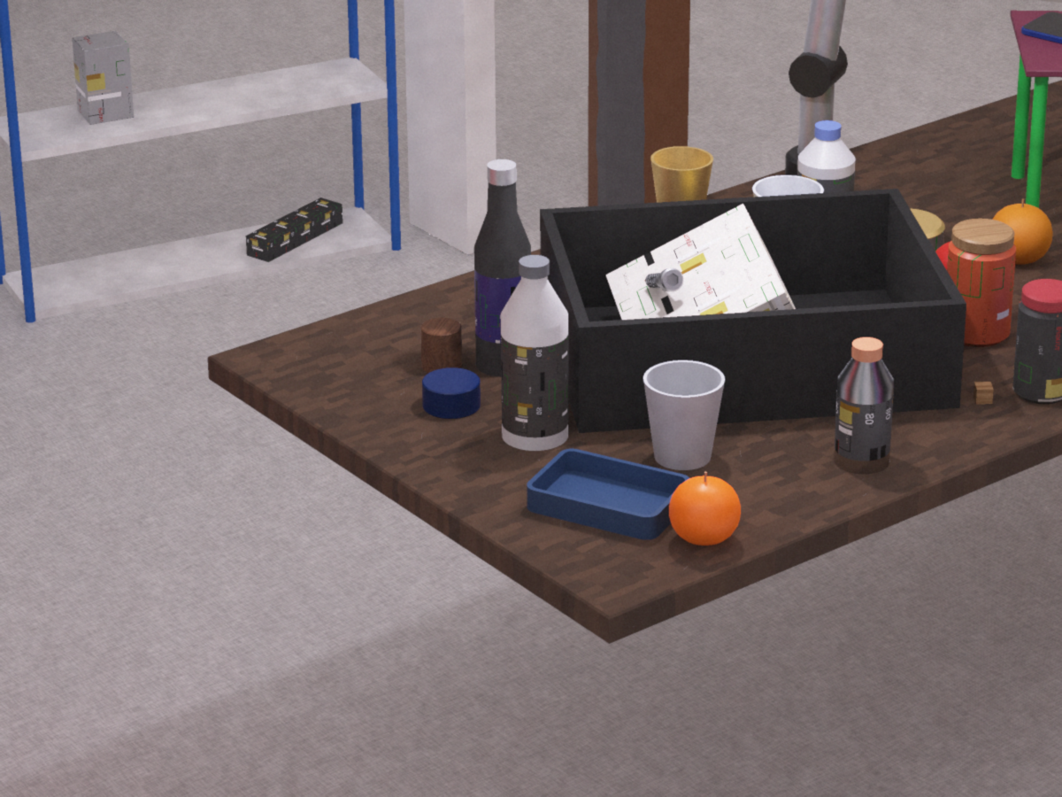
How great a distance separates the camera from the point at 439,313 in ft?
11.200

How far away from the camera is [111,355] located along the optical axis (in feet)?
16.064

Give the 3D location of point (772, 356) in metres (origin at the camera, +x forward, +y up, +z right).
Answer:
(3.149, 0.043, 0.246)

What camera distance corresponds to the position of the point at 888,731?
12.874 ft

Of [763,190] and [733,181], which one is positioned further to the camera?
[733,181]

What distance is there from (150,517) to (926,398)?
157.0cm

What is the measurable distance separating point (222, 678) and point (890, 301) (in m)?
1.119

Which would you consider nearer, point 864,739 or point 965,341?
point 965,341

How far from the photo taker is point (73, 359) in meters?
4.886

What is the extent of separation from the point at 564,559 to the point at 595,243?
557 mm

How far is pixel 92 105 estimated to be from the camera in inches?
195.76

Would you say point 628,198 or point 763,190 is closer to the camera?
point 763,190

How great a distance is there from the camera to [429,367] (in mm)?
3277

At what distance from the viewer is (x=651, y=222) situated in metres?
3.381

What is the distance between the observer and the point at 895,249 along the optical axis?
3.394 metres

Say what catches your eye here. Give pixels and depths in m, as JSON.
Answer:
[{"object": "bolt", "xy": [665, 280], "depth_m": 3.209}, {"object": "cup", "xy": [681, 174], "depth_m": 3.571}]

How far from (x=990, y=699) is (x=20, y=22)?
3.019 meters

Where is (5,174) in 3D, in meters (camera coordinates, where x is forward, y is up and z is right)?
(5.555, 0.404, -0.946)
